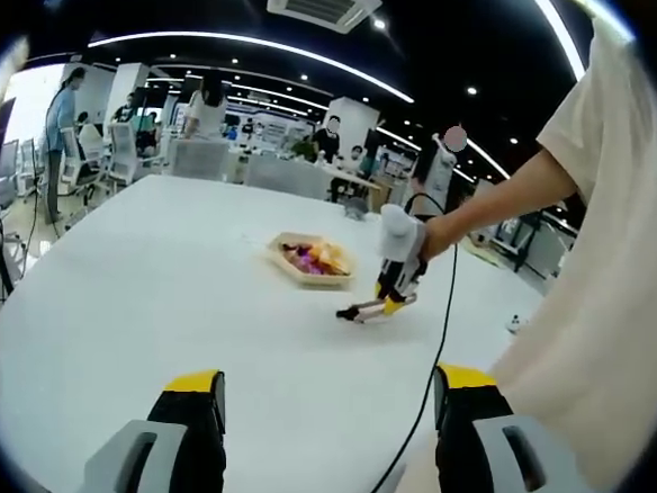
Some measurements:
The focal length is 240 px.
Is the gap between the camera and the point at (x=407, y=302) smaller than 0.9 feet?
No

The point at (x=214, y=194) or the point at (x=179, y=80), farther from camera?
The point at (x=179, y=80) is the more distant one.

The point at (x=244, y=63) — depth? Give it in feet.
That's 12.7 feet.

